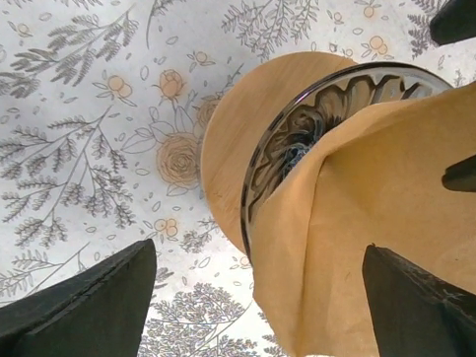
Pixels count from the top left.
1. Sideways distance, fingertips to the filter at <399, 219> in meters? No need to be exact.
right 0.06
